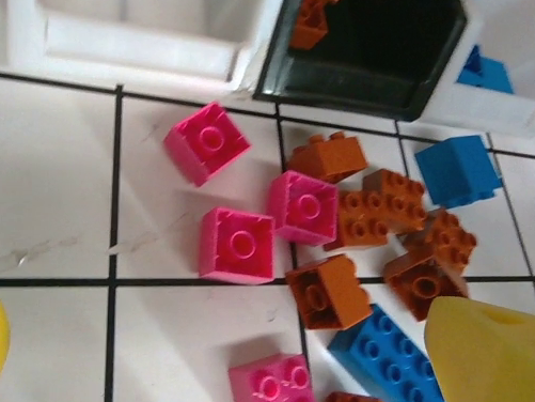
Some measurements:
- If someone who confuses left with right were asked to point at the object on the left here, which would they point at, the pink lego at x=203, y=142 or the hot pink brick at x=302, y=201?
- The hot pink brick
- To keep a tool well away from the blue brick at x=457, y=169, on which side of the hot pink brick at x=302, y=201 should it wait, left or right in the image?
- Left
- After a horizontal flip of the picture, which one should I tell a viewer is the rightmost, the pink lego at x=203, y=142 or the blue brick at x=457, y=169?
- The pink lego
